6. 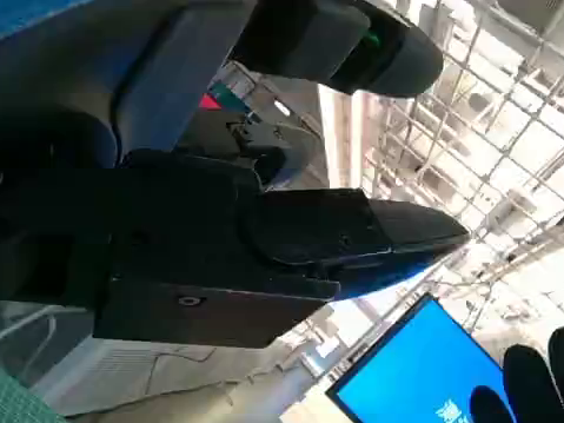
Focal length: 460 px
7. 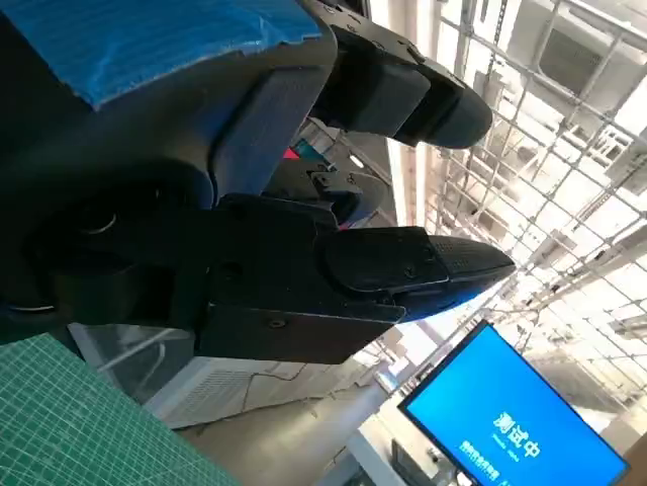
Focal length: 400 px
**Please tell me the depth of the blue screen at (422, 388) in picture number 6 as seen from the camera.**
110.3 centimetres

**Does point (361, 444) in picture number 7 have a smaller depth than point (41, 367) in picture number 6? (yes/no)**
yes

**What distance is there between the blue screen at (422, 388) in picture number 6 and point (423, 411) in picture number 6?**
5.2 centimetres

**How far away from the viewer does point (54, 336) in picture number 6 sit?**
127.6 centimetres

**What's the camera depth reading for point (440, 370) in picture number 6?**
111.0 centimetres

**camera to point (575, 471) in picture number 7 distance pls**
100.3 centimetres

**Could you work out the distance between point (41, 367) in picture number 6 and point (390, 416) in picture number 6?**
94.7 centimetres

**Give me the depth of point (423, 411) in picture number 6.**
109.1 centimetres

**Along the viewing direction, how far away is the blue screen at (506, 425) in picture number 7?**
104.3 centimetres

